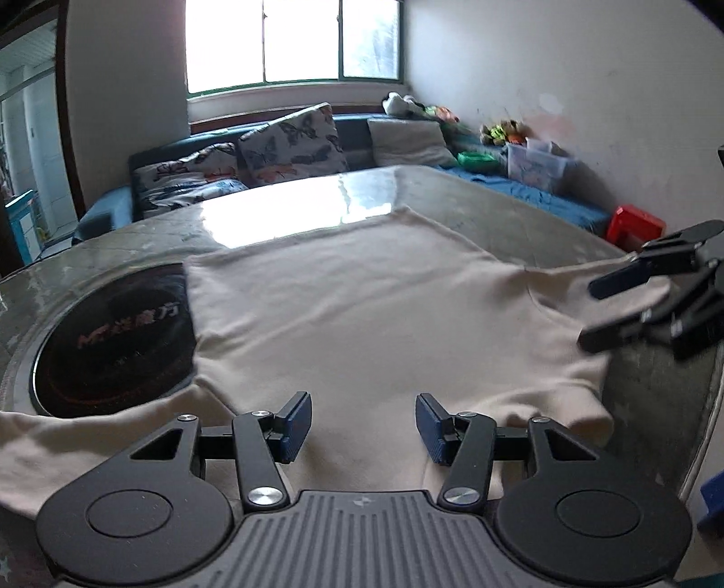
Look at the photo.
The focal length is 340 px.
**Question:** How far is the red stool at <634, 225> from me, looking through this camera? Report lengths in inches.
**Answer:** Around 45.5 inches

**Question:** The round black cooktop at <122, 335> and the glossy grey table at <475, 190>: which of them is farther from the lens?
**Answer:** The glossy grey table

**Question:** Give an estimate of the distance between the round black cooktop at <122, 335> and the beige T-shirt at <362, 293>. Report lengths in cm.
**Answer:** Around 20.8 centimeters

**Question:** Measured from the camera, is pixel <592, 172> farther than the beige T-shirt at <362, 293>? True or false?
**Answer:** True

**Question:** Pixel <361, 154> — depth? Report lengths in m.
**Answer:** Around 2.014 meters

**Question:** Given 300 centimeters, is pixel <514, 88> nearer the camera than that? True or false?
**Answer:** True

